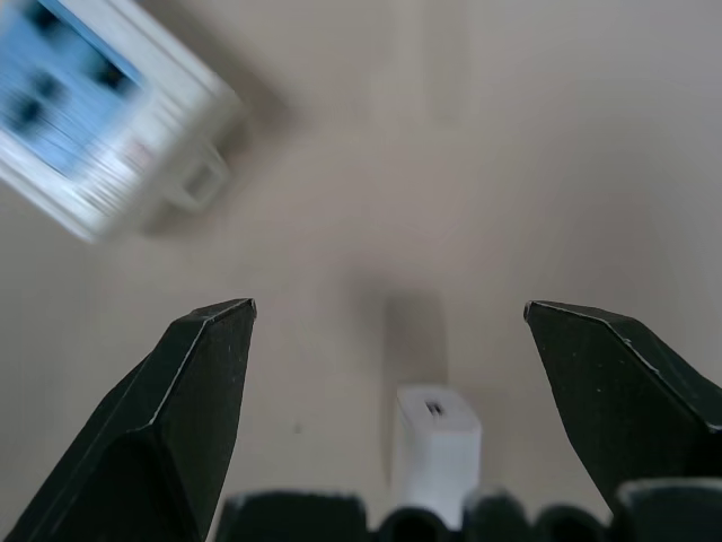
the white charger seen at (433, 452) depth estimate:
150mm
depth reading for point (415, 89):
172mm
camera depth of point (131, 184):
126mm
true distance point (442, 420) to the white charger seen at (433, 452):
12mm
